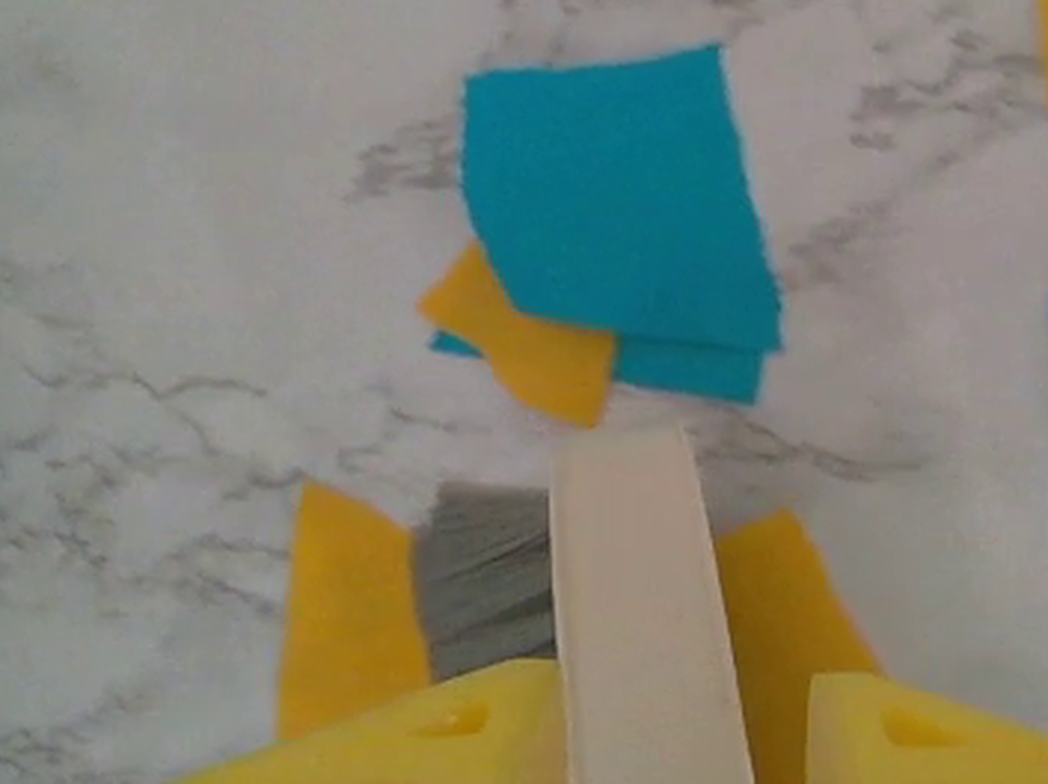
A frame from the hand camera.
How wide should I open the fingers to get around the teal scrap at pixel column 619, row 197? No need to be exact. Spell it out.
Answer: Fifty-five millimetres
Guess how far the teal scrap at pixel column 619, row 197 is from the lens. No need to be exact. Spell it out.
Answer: Two hundred twenty-eight millimetres
